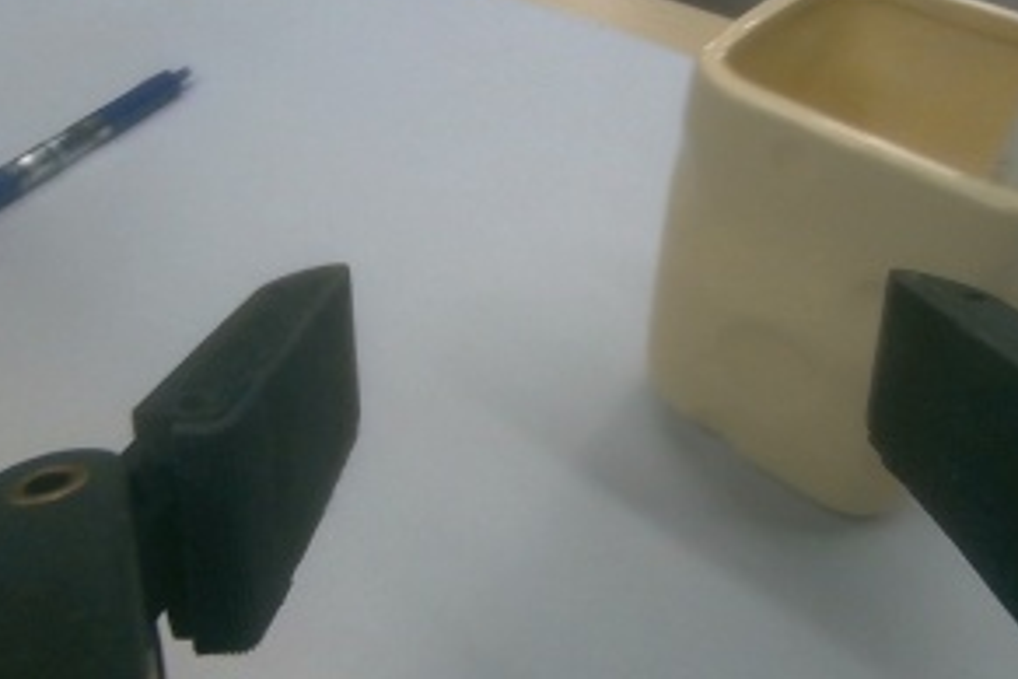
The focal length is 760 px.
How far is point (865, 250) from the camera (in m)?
0.151
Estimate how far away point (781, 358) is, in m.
0.181
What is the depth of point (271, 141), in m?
0.327
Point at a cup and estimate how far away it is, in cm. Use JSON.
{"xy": [855, 243], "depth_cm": 15.1}
